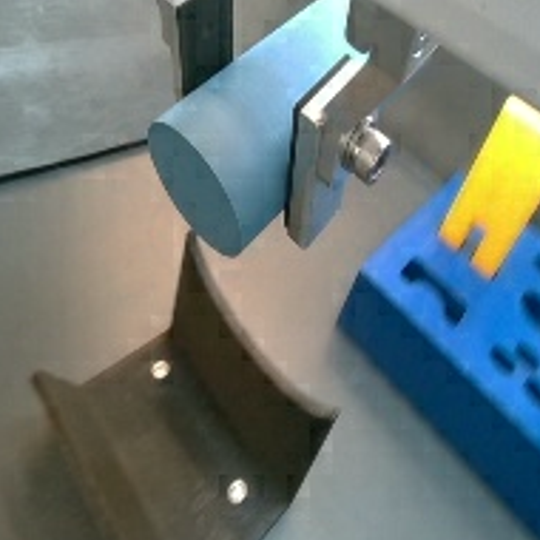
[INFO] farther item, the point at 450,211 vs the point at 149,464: point at 450,211
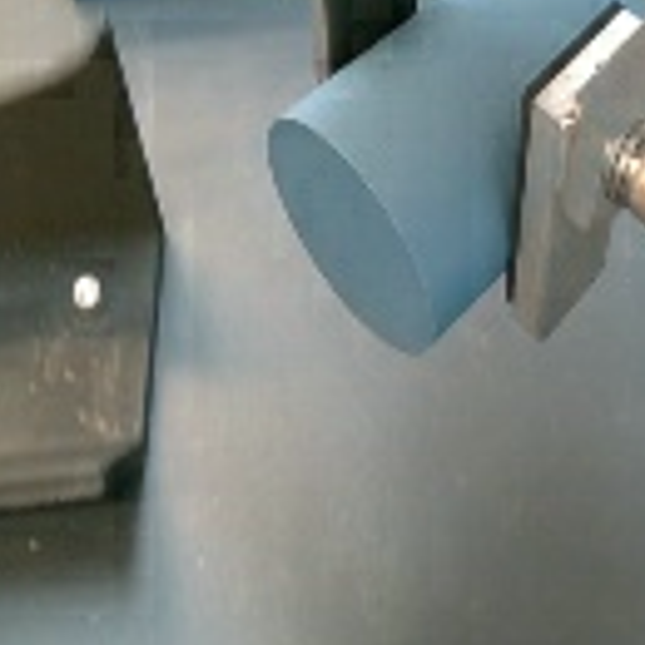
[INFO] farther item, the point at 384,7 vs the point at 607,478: point at 607,478
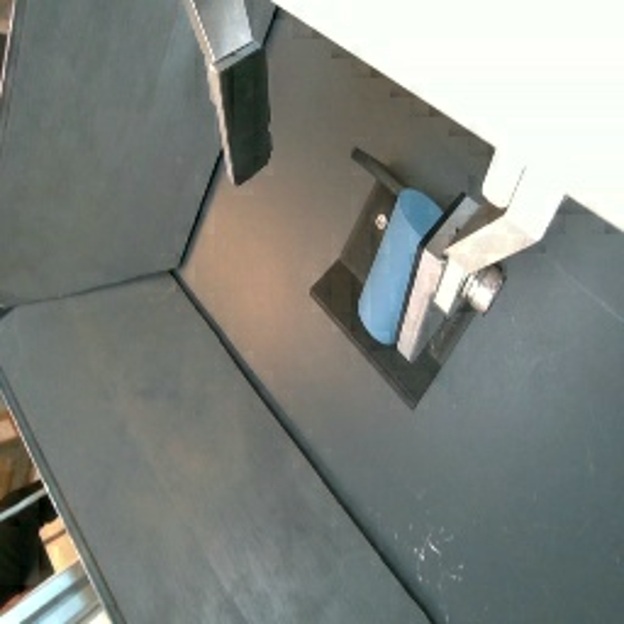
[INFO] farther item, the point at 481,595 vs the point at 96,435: point at 96,435
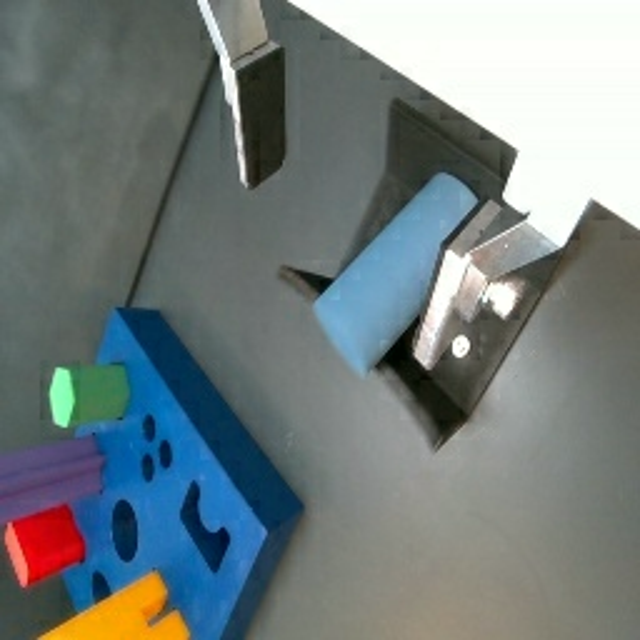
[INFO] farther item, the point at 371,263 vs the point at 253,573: point at 253,573
